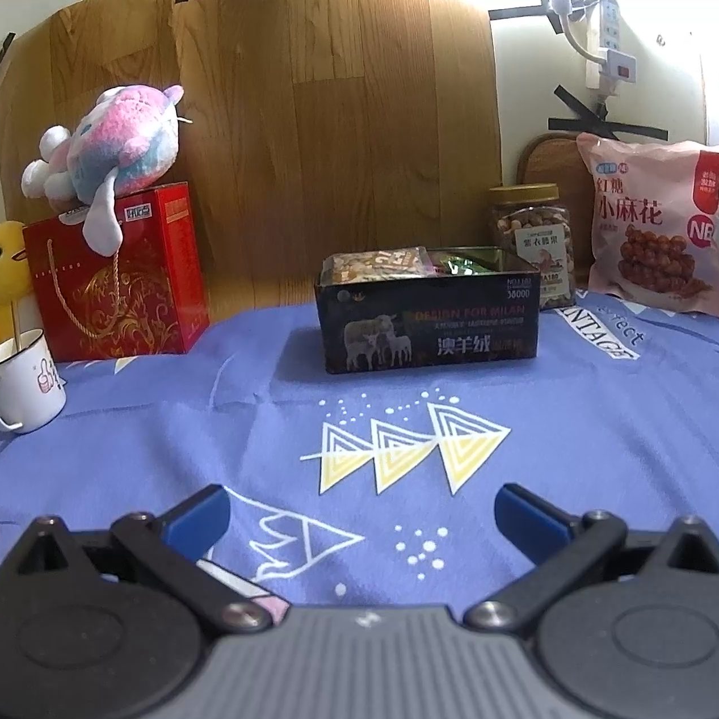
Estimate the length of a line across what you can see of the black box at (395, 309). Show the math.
True size: about 20.1 cm
Edge pixels: (318, 316), (539, 298)
Size in the image = sqrt((539 - 318)^2 + (316 - 298)^2) = 222 px
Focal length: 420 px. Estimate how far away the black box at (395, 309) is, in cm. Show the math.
Distance from the camera = focal length * true size / size in the image = 420 * 20.1 / 222 = 38.0 cm
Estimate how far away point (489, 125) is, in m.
0.47
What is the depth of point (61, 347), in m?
0.45
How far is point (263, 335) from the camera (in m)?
0.47
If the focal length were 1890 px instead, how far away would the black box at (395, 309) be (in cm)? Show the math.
Distance from the camera = focal length * true size / size in the image = 1890 * 20.1 / 222 = 171.1 cm
